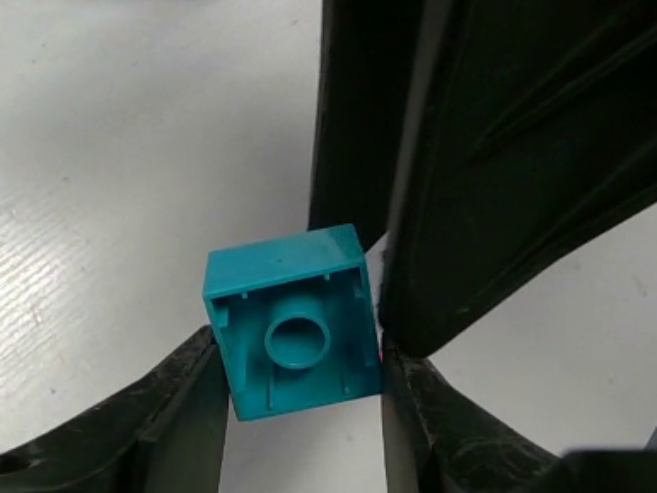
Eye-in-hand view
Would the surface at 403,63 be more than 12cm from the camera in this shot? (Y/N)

Y

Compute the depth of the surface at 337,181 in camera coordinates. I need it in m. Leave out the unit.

0.157

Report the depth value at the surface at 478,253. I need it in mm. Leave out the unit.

112

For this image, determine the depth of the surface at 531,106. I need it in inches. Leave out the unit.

4.1

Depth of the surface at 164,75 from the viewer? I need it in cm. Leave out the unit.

29.8

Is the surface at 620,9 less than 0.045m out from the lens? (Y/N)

N

